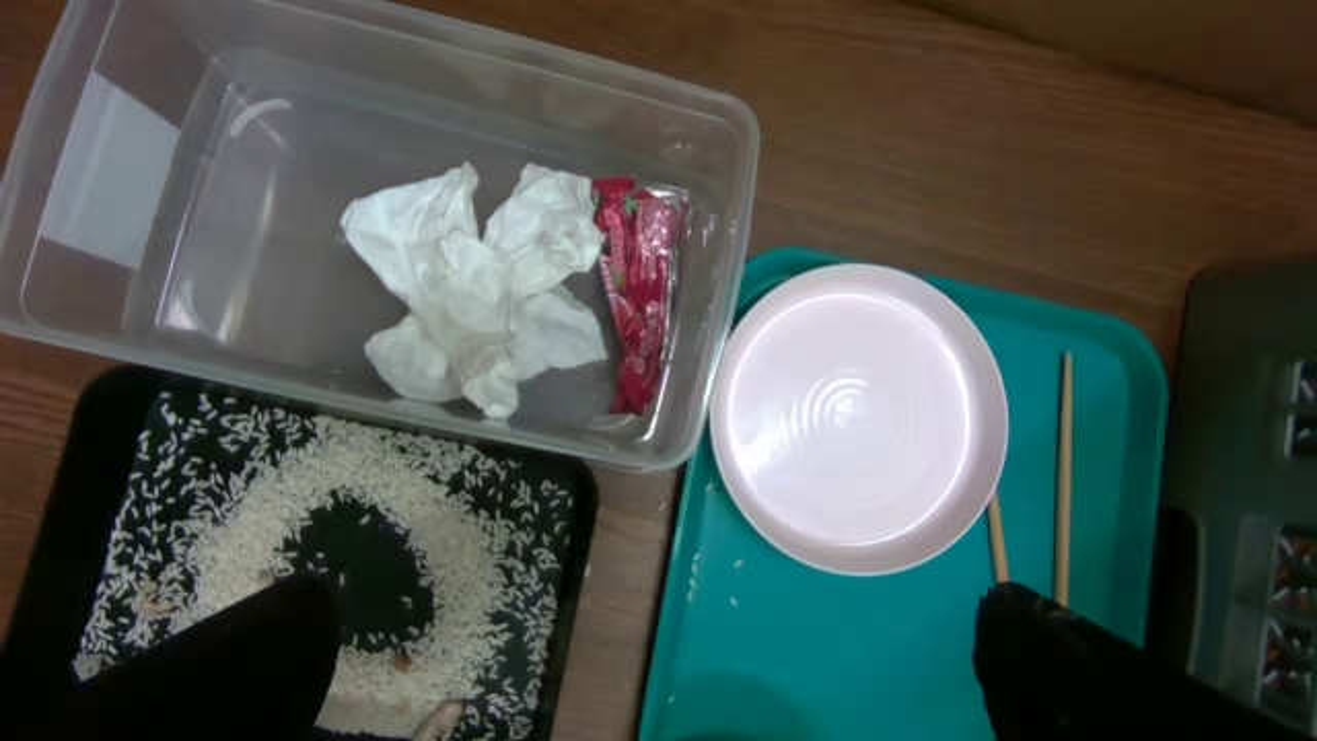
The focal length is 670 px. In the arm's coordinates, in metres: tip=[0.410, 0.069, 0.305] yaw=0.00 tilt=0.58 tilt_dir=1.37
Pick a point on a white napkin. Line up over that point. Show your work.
White napkin: pixel (496, 328)
Where the gripper would land: (590, 487)
Gap right in the image ≈ -0.054 m
Gap up in the image ≈ 0.087 m
Image right, in the arm's axes = (cos(yaw), sin(yaw)) = (cos(0.00), sin(0.00)) = (1.000, 0.000)
Image up, in the arm's axes = (-sin(yaw), cos(yaw)) = (0.000, 1.000)
Move = gap right * image right + gap up * image up = -0.054 * (1.000, 0.000) + 0.087 * (0.000, 1.000) = (-0.054, 0.087) m
Target = tip + move = (0.410, 0.069) + (-0.054, 0.087) = (0.356, 0.156) m
Length of the move = sqrt((-0.054)^2 + 0.087^2) = 0.102 m
Lined up already (within 0.02 m)? 0.102 >= 0.02, so no
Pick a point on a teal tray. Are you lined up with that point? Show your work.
Teal tray: pixel (811, 655)
Where the gripper would land: (590, 487)
Gap right in the image ≈ 0.135 m
Gap up in the image ≈ -0.100 m
Image right, in the arm's axes = (cos(yaw), sin(yaw)) = (cos(0.00), sin(0.00)) = (1.000, 0.000)
Image up, in the arm's axes = (-sin(yaw), cos(yaw)) = (0.000, 1.000)
Move = gap right * image right + gap up * image up = 0.135 * (1.000, 0.000) + (-0.100) * (0.000, 1.000) = (0.135, -0.100) m
Target = tip + move = (0.410, 0.069) + (0.135, -0.100) = (0.545, -0.031) m
Length of the move = sqrt(0.135^2 + (-0.100)^2) = 0.168 m
Lined up (within 0.02 m)? 0.168 >= 0.02, so no
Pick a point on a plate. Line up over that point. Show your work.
Plate: pixel (857, 414)
Where the gripper would land: (590, 487)
Gap right in the image ≈ 0.164 m
Gap up in the image ≈ 0.046 m
Image right, in the arm's axes = (cos(yaw), sin(yaw)) = (cos(0.00), sin(0.00)) = (1.000, 0.000)
Image up, in the arm's axes = (-sin(yaw), cos(yaw)) = (0.000, 1.000)
Move = gap right * image right + gap up * image up = 0.164 * (1.000, 0.000) + 0.046 * (0.000, 1.000) = (0.164, 0.046) m
Target = tip + move = (0.410, 0.069) + (0.164, 0.046) = (0.574, 0.115) m
Length of the move = sqrt(0.164^2 + 0.046^2) = 0.170 m
Lined up already (within 0.02 m)? 0.170 >= 0.02, so no
